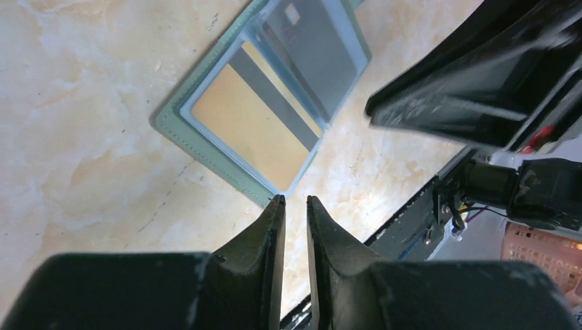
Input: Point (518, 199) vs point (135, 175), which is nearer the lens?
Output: point (135, 175)
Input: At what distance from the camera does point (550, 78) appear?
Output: 0.138 m
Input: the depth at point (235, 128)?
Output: 0.178 m
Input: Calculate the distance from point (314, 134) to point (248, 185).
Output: 0.062 m
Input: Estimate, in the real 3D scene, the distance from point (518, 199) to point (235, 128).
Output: 0.394 m
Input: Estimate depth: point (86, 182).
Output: 0.135 m
